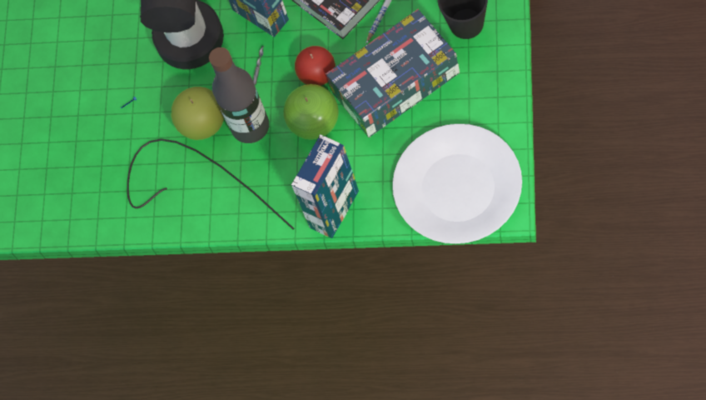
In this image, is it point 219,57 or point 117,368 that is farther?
point 117,368

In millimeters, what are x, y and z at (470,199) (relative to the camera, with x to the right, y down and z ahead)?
(172, -1, 2658)

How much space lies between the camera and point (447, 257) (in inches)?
142.03

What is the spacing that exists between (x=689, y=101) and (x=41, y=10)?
4.636 ft

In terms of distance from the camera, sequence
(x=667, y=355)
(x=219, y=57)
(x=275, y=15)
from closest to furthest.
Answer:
(x=219, y=57) → (x=275, y=15) → (x=667, y=355)

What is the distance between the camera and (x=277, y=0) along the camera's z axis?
274.3 cm

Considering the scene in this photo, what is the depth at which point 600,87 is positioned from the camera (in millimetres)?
3703

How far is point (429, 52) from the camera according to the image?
105.71 inches

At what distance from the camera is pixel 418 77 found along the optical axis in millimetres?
2672

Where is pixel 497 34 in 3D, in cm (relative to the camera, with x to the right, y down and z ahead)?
(21.9, -25.0, 275.8)

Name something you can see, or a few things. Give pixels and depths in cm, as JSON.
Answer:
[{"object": "box", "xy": [325, 186], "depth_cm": 254.0}]

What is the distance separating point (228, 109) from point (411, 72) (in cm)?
27.5

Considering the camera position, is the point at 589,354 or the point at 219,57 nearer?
the point at 219,57

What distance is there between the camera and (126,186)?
2.744 metres

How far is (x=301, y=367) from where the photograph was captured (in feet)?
11.682

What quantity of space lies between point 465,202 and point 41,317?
1.311 metres

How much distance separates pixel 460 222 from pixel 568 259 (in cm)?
96.7

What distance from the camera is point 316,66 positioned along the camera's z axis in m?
2.717
